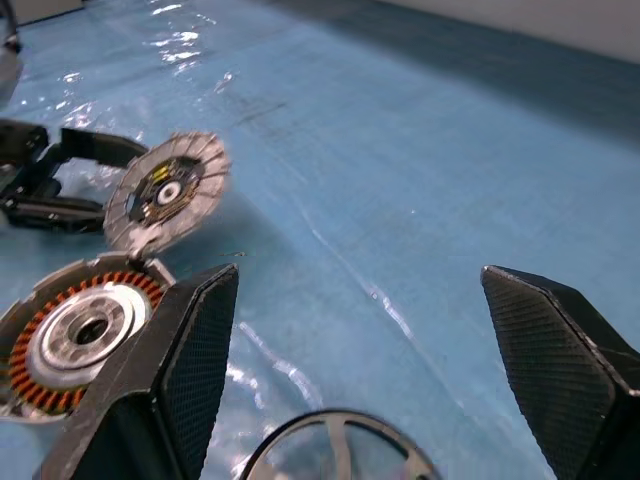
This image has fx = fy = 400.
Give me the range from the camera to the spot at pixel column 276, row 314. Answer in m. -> The z-distance from the camera to the spot at pixel column 276, row 314 is 0.232 meters.
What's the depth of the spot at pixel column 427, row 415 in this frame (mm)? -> The depth of the spot at pixel column 427, row 415 is 185 millimeters.
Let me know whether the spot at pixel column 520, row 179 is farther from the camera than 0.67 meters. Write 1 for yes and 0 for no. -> 0
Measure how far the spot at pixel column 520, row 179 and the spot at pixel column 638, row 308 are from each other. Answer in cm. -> The real-world distance between the spot at pixel column 520, row 179 and the spot at pixel column 638, row 308 is approximately 11.9 centimeters.
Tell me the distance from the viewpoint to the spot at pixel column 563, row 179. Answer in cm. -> From the viewpoint of this photo, the spot at pixel column 563, row 179 is 29.1 centimeters away.
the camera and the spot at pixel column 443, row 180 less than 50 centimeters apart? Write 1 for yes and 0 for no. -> 1
